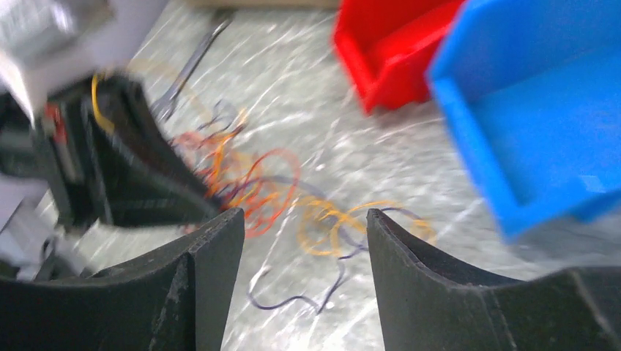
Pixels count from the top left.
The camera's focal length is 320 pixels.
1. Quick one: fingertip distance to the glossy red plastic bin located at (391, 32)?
0.308 metres
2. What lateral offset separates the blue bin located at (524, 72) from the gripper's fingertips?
right: 0.192 metres
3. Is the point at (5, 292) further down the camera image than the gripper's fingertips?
yes
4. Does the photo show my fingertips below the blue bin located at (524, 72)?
yes
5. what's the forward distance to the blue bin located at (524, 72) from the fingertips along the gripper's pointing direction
0.171 metres
